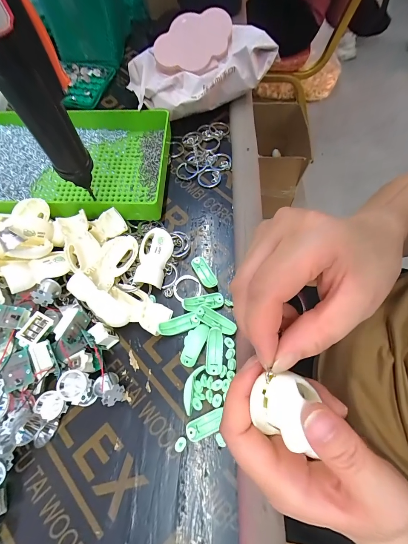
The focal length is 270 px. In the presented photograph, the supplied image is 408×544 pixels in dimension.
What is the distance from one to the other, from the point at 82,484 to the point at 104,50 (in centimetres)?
56.3

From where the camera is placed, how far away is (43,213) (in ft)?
0.902

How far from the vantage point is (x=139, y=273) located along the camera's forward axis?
27.0 cm

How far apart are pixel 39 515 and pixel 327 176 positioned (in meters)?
1.428

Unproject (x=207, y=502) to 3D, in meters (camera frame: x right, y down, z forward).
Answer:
(0.003, 0.180, 0.208)

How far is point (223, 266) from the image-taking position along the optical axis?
0.289m

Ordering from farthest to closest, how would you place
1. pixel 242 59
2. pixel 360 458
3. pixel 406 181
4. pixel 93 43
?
pixel 93 43
pixel 242 59
pixel 406 181
pixel 360 458

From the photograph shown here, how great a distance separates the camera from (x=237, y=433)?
0.441ft

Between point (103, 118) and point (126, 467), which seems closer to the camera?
point (126, 467)

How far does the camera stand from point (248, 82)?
34.9 centimetres

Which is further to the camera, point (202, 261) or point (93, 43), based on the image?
point (93, 43)

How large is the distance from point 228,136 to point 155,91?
10.7cm

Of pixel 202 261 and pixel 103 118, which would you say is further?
pixel 103 118

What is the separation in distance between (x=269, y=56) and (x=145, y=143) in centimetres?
19.4

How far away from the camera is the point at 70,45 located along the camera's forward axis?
0.415 m

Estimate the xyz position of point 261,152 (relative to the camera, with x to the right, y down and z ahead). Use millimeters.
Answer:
(295, -610, 1358)

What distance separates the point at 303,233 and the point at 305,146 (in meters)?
1.481

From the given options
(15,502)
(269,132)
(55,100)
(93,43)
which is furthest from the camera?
(269,132)

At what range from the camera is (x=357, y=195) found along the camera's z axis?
4.369ft

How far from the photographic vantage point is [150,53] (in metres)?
0.358

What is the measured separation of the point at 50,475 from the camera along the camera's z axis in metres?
0.218

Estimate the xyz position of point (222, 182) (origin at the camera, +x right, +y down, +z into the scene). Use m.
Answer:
(0.024, -0.113, 0.336)

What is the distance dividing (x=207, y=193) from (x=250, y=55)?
179mm
